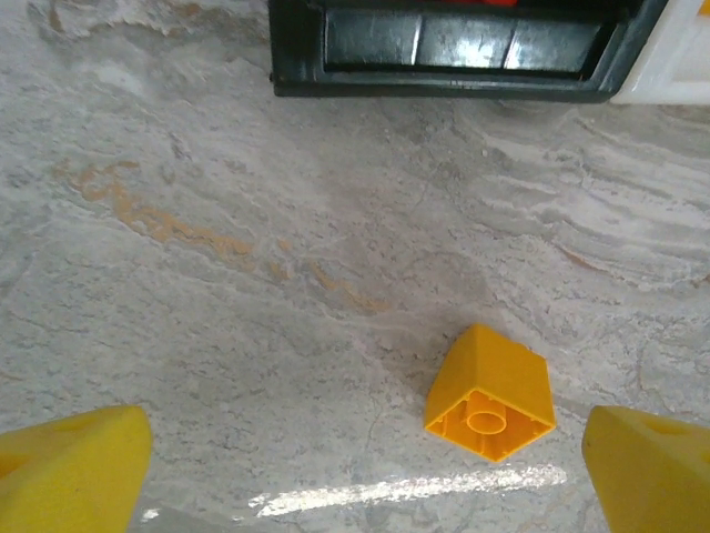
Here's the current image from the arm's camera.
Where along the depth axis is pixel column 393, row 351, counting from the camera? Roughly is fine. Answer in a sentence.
In this image, the depth of pixel column 393, row 351 is roughly 6 inches.
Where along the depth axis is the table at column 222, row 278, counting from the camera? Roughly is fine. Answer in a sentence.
In this image, the depth of the table at column 222, row 278 is roughly 6 inches.
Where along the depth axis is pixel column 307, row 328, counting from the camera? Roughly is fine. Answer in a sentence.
In this image, the depth of pixel column 307, row 328 is roughly 6 inches.
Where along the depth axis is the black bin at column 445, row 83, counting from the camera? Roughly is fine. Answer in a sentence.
In this image, the depth of the black bin at column 445, row 83 is roughly 5 inches.
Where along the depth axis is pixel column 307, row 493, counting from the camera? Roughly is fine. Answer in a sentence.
In this image, the depth of pixel column 307, row 493 is roughly 6 inches.
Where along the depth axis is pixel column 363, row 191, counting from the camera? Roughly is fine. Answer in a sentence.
In this image, the depth of pixel column 363, row 191 is roughly 7 inches.
